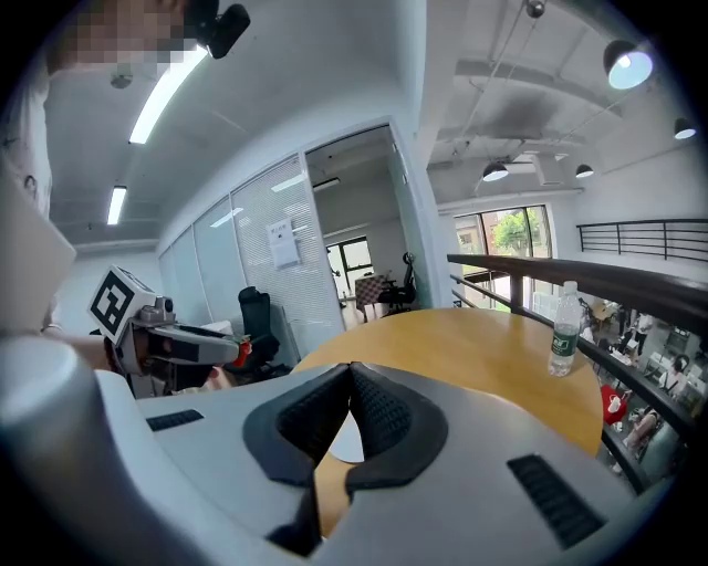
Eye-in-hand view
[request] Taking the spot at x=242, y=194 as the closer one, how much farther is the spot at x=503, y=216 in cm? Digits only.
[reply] 194
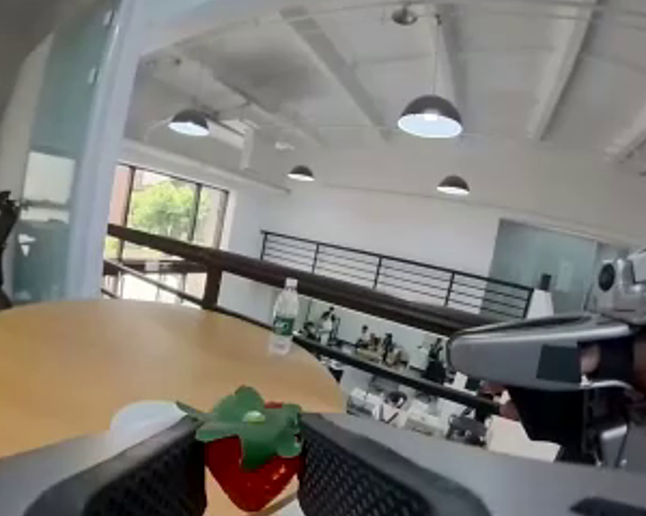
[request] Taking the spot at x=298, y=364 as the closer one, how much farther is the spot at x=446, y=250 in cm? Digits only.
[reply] 535
